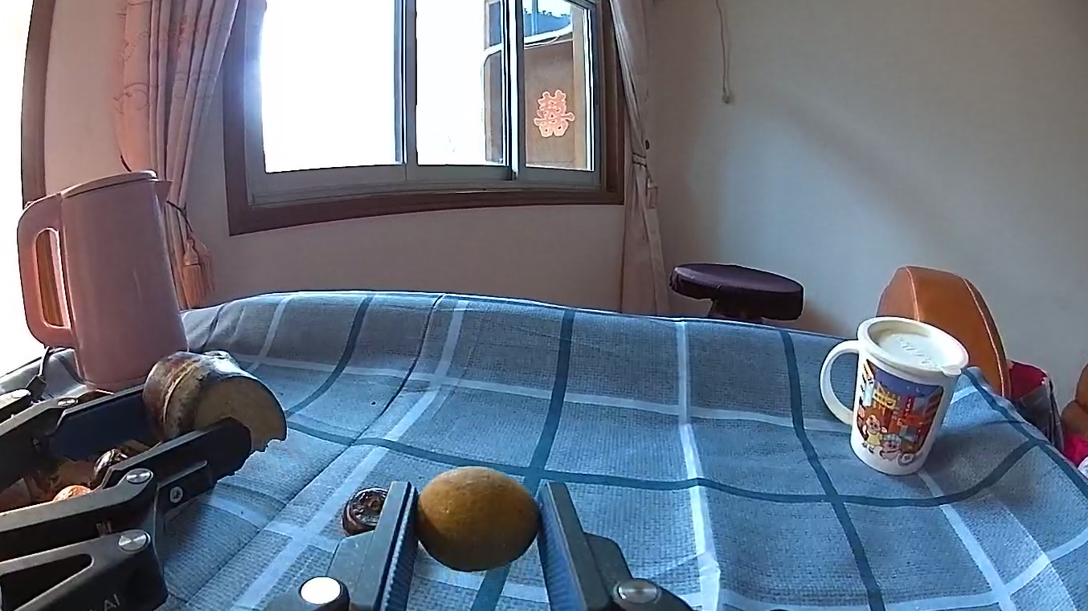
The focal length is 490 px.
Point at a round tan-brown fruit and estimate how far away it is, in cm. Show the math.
Location: (478, 517)
Edges: (477, 467), (477, 569)
Span in the image = 569 - 467 = 102 px
Physical span ≈ 2.4 cm
Depth = focal length × physical span / span in the image = 490 × 2.4 / 102 = 11.5 cm
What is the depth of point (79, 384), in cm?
44.5
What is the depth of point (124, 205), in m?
0.389
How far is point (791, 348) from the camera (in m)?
0.373
